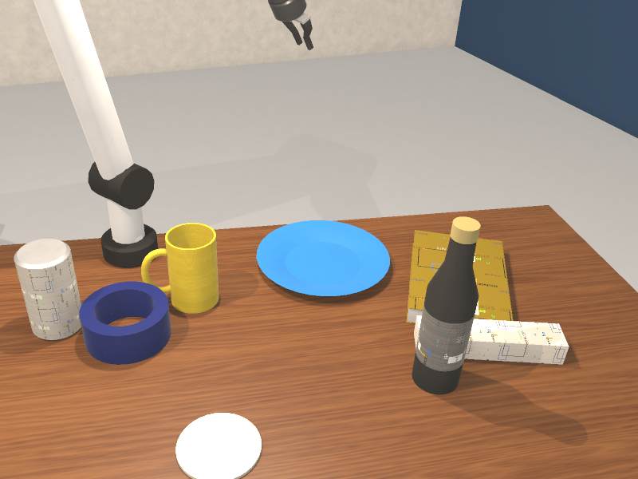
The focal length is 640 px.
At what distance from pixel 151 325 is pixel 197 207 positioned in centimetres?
191.0

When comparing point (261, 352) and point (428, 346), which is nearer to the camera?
point (428, 346)

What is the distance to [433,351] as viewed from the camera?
761 mm

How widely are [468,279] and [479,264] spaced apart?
0.944ft

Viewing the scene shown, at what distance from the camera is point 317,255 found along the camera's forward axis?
1.030 metres

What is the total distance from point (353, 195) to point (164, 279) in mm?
1927

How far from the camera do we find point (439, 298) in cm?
72.4

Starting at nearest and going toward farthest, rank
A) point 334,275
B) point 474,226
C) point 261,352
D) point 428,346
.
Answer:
point 474,226
point 428,346
point 261,352
point 334,275

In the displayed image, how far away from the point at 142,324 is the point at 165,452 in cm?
17.1

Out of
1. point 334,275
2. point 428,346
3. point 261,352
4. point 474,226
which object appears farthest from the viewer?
point 334,275

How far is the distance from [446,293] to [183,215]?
6.673ft

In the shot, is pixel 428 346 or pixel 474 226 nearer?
pixel 474 226

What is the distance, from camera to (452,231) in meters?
0.695

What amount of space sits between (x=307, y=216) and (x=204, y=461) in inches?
78.70

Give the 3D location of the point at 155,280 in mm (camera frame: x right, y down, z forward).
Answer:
(-246, 62, 961)

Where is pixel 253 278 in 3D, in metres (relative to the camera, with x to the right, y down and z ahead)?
(-0.101, 0.059, 0.978)

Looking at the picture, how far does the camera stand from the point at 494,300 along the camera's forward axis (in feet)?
3.004

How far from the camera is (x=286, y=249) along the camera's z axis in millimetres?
1037

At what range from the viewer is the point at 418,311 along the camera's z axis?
895mm

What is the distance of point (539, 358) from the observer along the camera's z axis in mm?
845

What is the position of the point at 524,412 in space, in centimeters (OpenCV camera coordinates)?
(25.0, 21.0, 77.7)

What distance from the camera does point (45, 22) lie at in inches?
29.90
